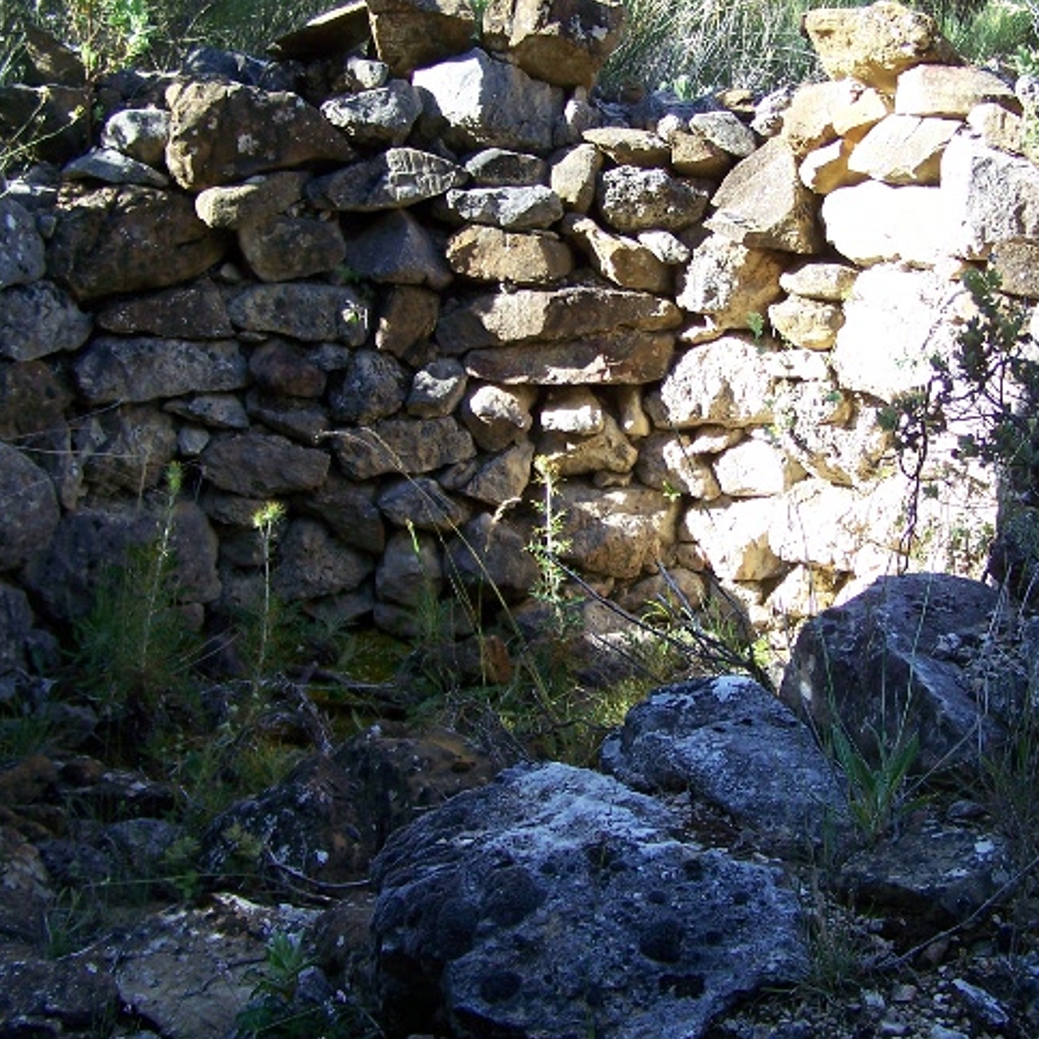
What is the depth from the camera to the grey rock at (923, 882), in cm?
221.1
